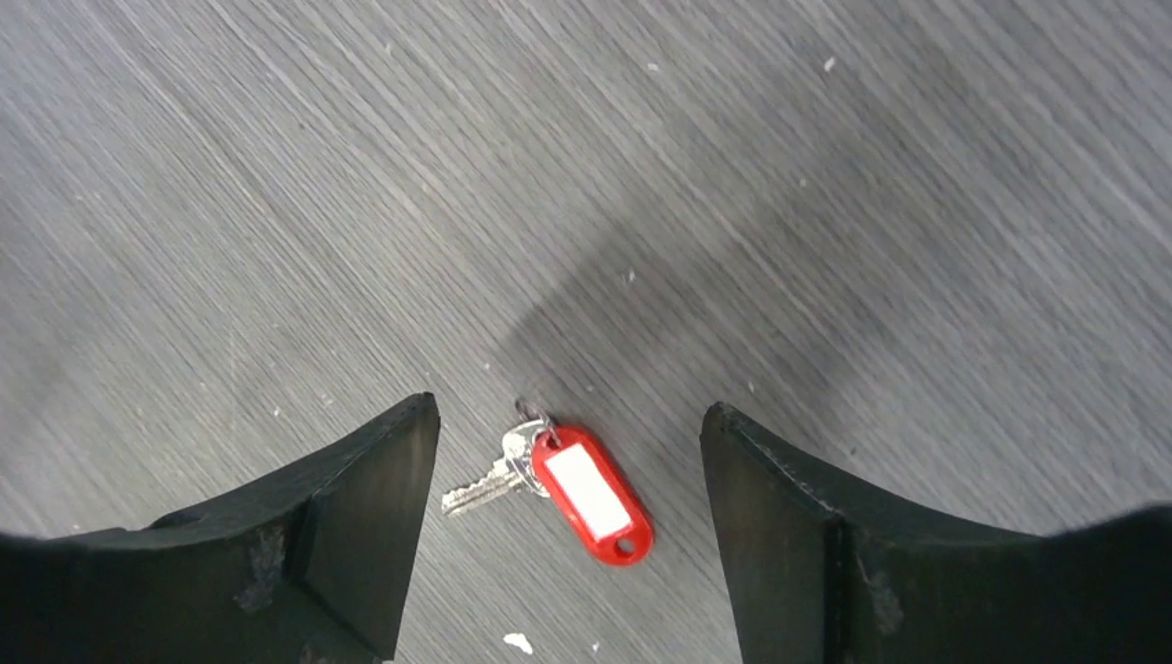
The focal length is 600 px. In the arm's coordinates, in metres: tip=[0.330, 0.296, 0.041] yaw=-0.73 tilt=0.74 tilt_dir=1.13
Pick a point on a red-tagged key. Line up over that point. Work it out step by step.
Red-tagged key: pixel (592, 494)
Where the gripper would land: (591, 385)
Error right in the picture ≈ 0.001 m
Error up in the picture ≈ -0.033 m
Picture right, in the arm's axes = (cos(yaw), sin(yaw)) = (cos(-0.73), sin(-0.73)) = (0.745, -0.667)
Picture up, in the arm's axes = (-sin(yaw), cos(yaw)) = (0.667, 0.745)
Move = error right × picture right + error up × picture up = 0.001 × (0.745, -0.667) + (-0.033) × (0.667, 0.745) = (-0.021, -0.025) m
New position = tip + move = (0.330, 0.296) + (-0.021, -0.025) = (0.309, 0.271) m
Distance to move = √((-0.021)² + (-0.025)²) = 0.033 m
Lined up before moving (within 0.02 m)? 0.033 ≥ 0.02, so no
